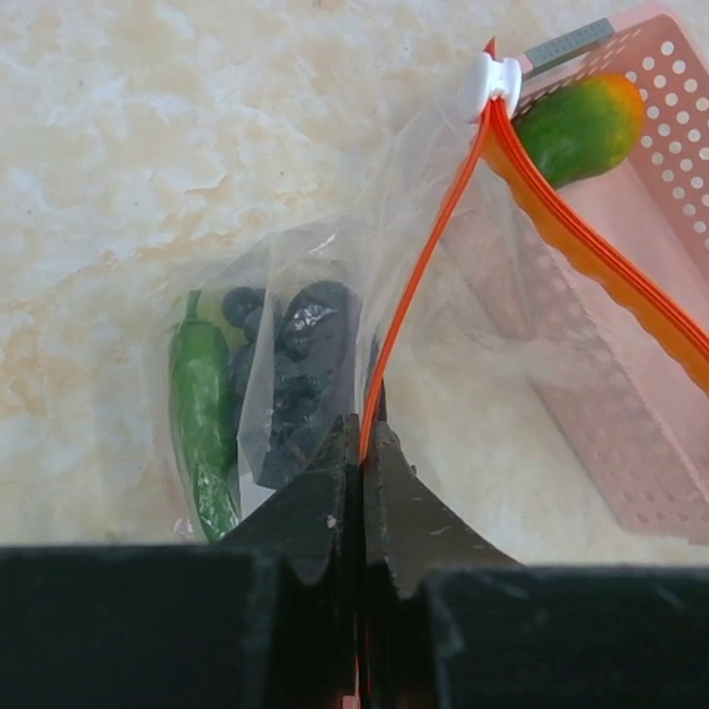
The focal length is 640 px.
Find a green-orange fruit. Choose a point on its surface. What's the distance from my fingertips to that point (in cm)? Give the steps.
Where the fingertips would meet: at (358, 438), depth: about 14.9 cm
Green-orange fruit: at (576, 129), depth: about 40.2 cm
Forward = object depth - fingertip depth = 40.2 - 14.9 = 25.3 cm
Right of the fingertips: about 13.8 cm
Down from the fingertips: about -16.2 cm
Total distance = sqrt(forward^2 + right^2 + down^2) = sqrt(25.3^2 + 13.8^2 + (-16.2)^2) = 33.1 cm
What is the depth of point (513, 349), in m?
0.402
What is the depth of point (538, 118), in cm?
40.6
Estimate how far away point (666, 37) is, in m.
0.426
